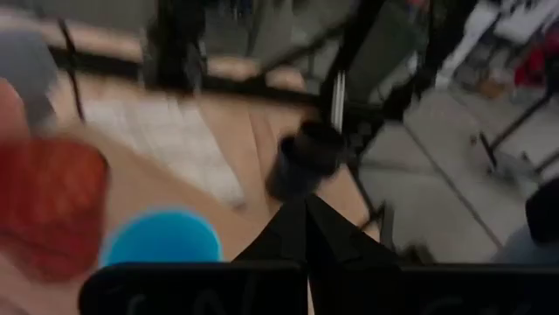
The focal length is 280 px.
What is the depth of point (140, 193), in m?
0.350
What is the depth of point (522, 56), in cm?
380.6
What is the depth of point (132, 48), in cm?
65.3
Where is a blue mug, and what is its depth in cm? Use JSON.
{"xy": [162, 238], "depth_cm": 24.8}
